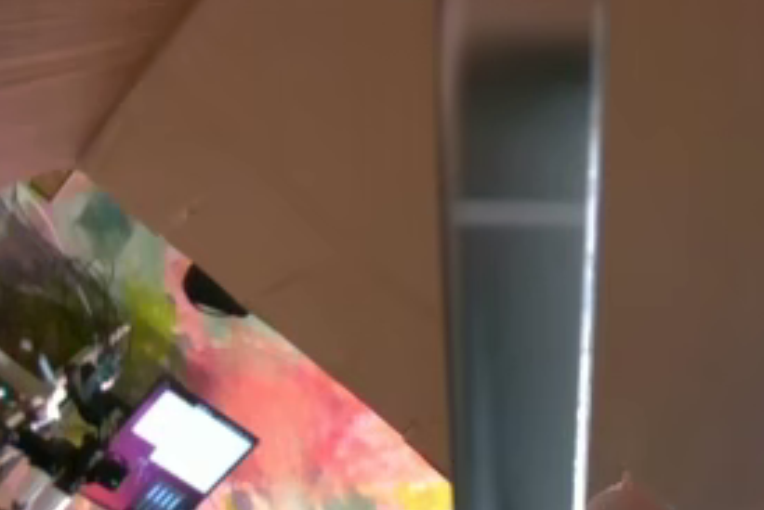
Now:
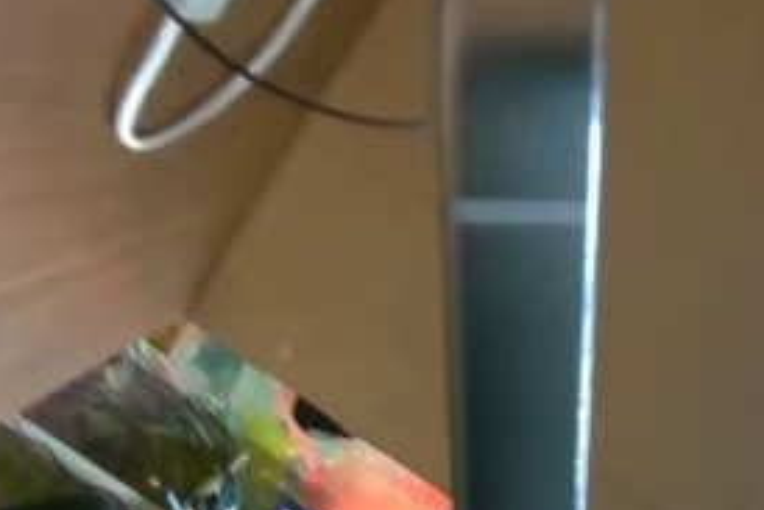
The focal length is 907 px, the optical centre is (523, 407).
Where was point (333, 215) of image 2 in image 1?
[245, 72]
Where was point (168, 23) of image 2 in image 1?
out of view
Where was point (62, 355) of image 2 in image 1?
out of view
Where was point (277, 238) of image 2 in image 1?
[182, 89]
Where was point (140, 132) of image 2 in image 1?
out of view
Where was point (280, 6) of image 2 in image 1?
out of view
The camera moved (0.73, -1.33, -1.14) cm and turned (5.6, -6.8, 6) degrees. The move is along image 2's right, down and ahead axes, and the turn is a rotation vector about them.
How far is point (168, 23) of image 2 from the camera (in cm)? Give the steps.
In image 1: out of view, so can't triangulate
Depth ≈ 49.1 cm
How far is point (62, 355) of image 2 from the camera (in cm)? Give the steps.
In image 1: out of view, so can't triangulate
Depth ≈ 72.2 cm
